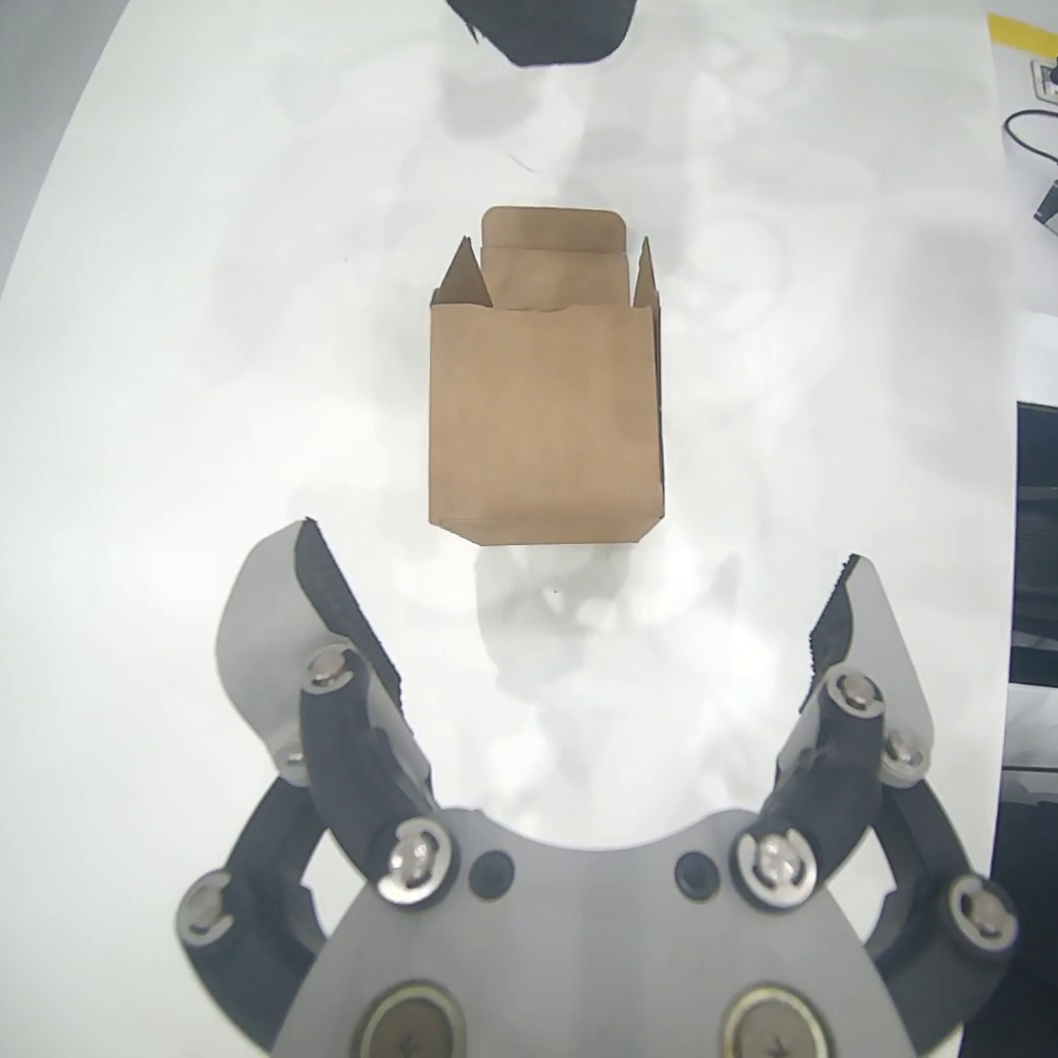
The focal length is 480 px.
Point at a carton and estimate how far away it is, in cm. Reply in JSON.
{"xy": [545, 422], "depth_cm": 16.9}
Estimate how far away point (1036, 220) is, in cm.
95.1
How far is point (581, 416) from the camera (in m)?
0.170
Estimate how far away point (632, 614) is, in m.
0.242
